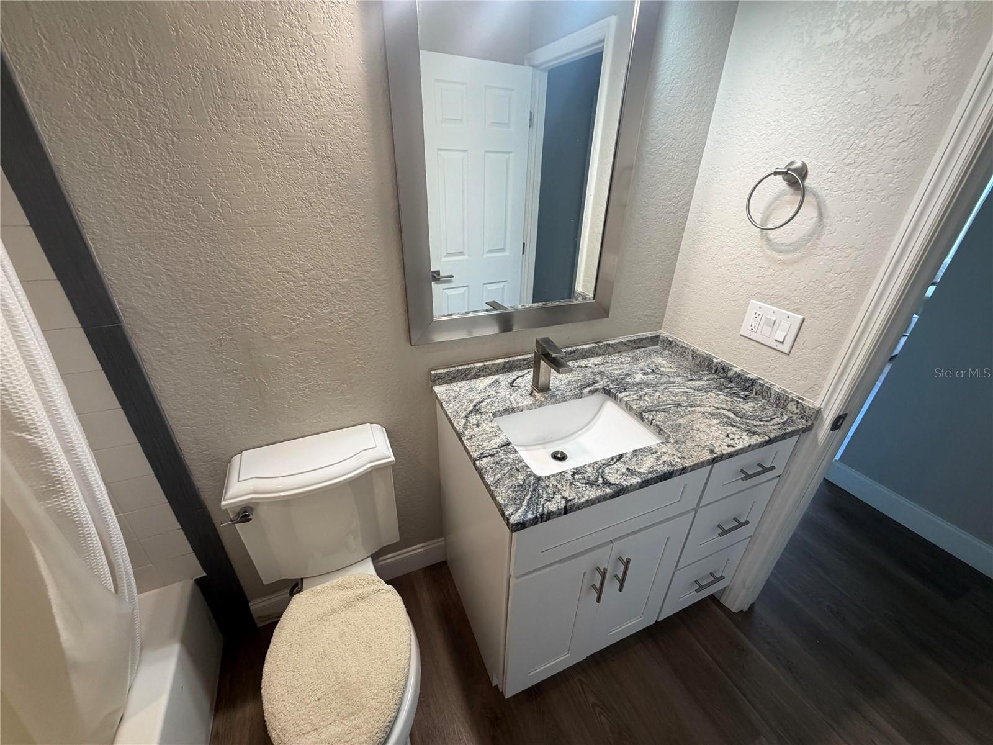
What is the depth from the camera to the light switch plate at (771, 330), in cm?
126.2
